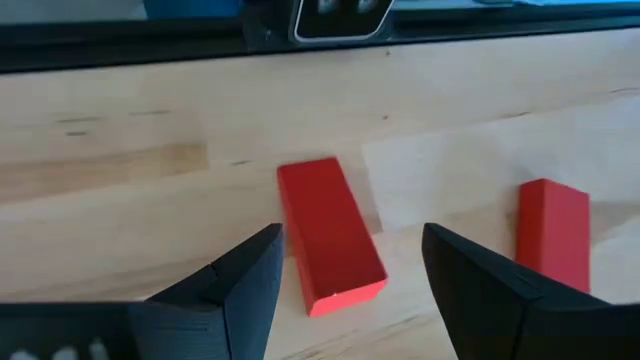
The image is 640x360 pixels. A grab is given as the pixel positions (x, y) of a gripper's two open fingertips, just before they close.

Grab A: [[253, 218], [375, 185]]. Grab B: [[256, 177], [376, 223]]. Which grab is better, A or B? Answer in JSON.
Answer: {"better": "A", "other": "slips"}

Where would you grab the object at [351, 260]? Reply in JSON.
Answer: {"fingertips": [[267, 248], [380, 222]]}

